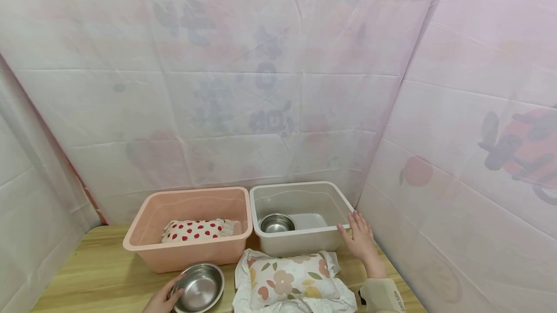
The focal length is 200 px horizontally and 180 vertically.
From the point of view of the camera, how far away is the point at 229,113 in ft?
1.891

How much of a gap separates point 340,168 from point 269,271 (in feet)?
1.515

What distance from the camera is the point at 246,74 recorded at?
523 millimetres

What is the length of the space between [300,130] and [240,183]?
0.980 feet

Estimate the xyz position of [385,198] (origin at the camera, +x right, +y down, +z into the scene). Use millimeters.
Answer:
(388, 160, 700)

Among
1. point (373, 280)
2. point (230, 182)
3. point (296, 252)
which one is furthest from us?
point (230, 182)

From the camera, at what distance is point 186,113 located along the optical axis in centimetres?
54.8

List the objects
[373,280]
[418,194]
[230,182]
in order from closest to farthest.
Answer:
[373,280]
[418,194]
[230,182]

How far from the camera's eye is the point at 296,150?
701 mm

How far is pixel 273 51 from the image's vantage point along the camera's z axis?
50.3cm

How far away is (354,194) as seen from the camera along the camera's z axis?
832 millimetres

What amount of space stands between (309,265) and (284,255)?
0.094m

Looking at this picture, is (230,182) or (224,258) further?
(230,182)

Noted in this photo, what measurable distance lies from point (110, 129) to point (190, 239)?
417 millimetres

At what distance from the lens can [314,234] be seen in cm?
64.2

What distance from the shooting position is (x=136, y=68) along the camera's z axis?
468 millimetres

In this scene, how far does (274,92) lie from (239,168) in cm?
30.4

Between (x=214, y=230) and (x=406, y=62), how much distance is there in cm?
81.5

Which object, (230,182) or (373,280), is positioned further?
(230,182)

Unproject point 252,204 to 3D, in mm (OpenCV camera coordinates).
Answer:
(-69, 168, 637)

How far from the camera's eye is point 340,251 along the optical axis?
67.1 cm

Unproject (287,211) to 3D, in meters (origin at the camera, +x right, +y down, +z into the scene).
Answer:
(0.065, 0.286, 0.945)

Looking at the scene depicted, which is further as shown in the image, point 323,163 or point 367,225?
point 323,163
